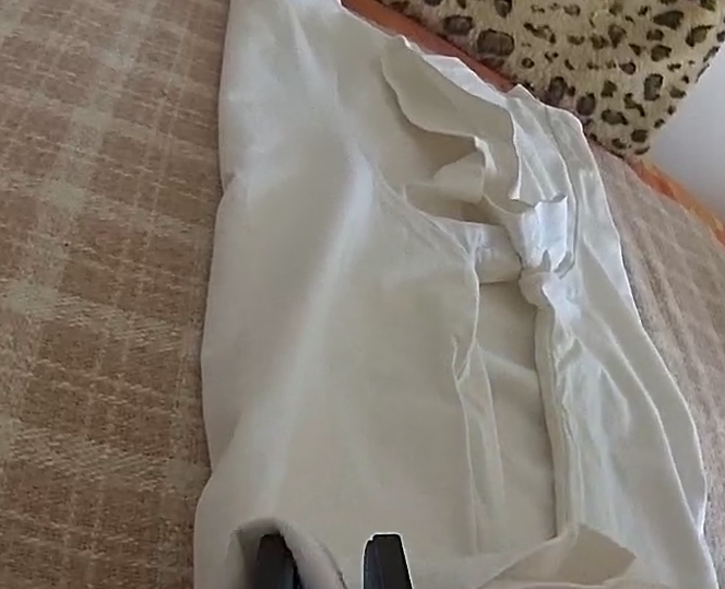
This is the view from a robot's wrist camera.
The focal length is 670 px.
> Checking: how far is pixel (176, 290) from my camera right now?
~18.3 centimeters
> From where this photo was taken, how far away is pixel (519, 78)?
~45.8 centimeters
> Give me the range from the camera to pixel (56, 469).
~13.5 centimeters
